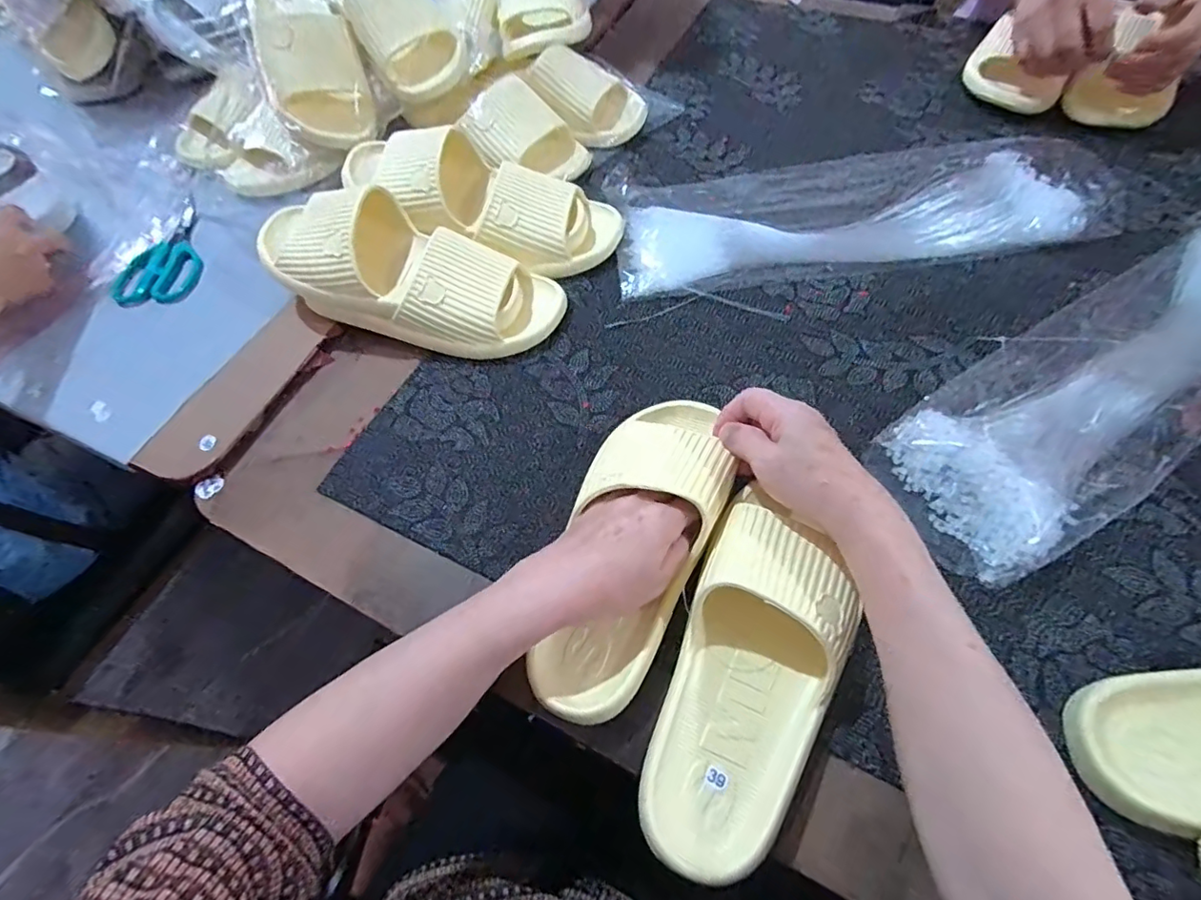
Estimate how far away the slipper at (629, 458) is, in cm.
39.5
